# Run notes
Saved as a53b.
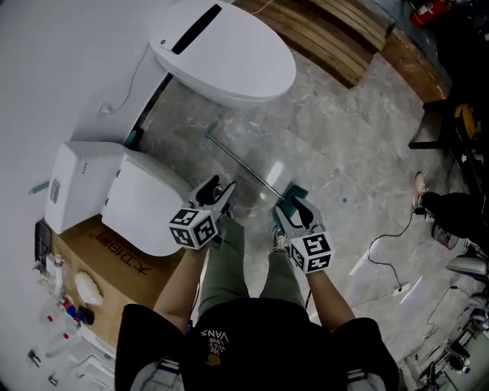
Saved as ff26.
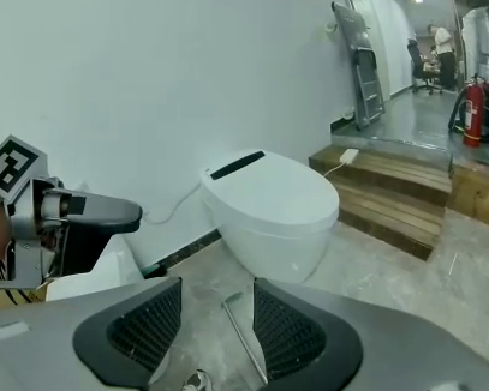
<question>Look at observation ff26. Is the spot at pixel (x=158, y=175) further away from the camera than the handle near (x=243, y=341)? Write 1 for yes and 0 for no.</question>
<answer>1</answer>
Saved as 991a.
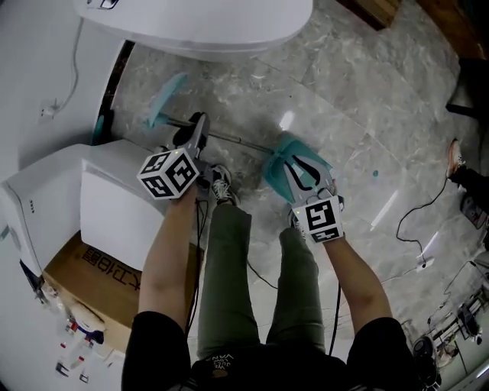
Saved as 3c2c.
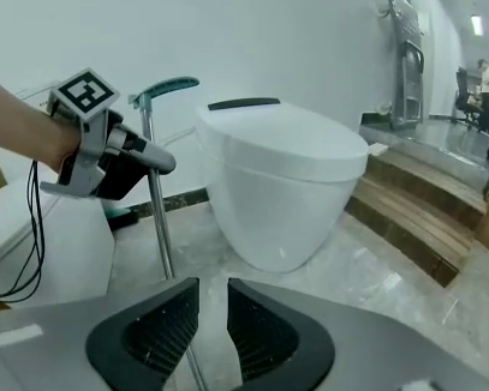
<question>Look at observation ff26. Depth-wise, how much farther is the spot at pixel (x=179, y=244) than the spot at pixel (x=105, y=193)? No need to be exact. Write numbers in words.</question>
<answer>Thirteen inches</answer>
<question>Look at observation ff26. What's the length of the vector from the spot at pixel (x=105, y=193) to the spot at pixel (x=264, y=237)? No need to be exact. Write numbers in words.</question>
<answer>Twenty-nine inches</answer>
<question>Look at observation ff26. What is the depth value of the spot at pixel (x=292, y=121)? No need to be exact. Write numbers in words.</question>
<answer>Forty-nine inches</answer>
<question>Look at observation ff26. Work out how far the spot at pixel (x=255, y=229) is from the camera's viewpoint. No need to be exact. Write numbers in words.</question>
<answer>Twenty-three inches</answer>
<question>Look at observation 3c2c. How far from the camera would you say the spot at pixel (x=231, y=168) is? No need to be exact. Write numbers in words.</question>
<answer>Seventeen inches</answer>
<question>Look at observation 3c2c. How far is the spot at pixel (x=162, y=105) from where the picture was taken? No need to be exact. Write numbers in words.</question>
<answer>Twenty-seven inches</answer>
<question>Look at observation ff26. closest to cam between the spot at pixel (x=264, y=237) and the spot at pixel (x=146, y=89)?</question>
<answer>The spot at pixel (x=264, y=237)</answer>
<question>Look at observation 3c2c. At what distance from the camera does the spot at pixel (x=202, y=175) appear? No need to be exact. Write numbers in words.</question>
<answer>Thirty-seven inches</answer>
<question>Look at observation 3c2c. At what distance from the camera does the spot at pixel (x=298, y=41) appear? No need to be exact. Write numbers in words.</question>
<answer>Thirty-two inches</answer>
